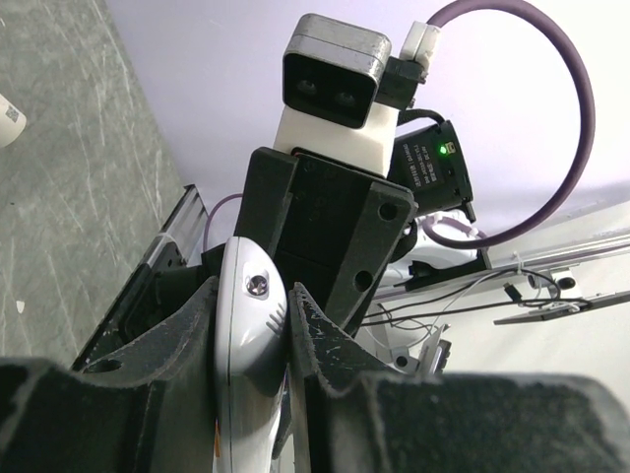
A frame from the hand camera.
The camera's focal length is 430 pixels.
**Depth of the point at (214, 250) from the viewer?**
around 49.0 cm

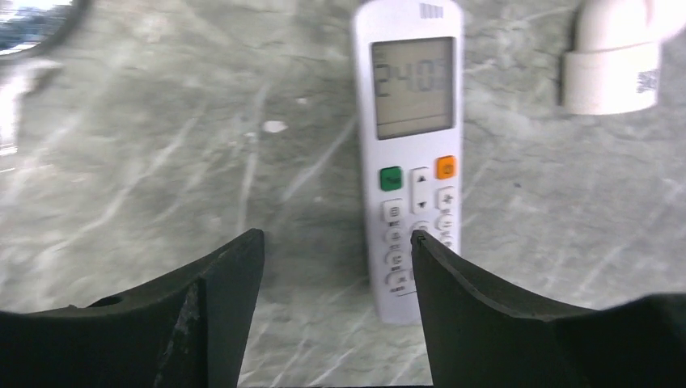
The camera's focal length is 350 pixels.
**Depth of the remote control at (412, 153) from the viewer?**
around 14.7 cm

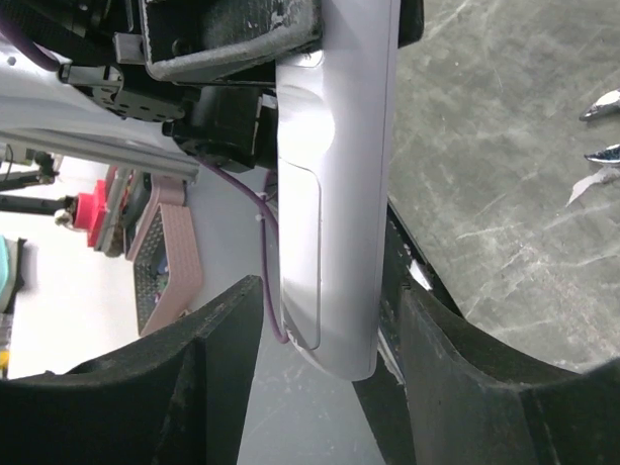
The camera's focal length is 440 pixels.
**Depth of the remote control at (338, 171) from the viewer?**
around 11.6 cm

